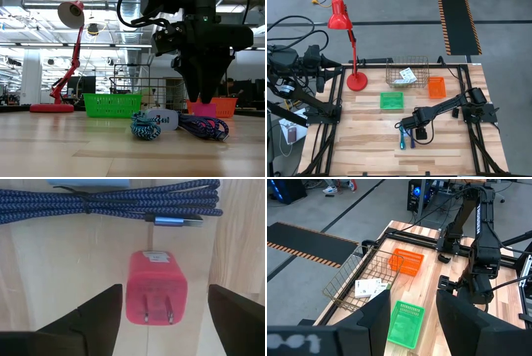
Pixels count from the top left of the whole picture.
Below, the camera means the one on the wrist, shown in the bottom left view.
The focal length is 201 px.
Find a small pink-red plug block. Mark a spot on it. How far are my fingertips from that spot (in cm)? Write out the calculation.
Where the fingertips would meet: at (166, 291), depth: about 10.9 cm
Small pink-red plug block: at (157, 290), depth: about 10.9 cm
Ahead = object depth - fingertip depth = 10.9 - 10.9 = 0.0 cm
Right of the fingertips: about -0.5 cm
Down from the fingertips: about -0.1 cm
Total distance = sqrt(ahead^2 + right^2 + down^2) = sqrt(0.0^2 + (-0.5)^2 + (-0.1)^2) = 0.5 cm
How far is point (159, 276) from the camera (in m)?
0.11
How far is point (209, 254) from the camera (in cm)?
14.5
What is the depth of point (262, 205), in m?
0.14
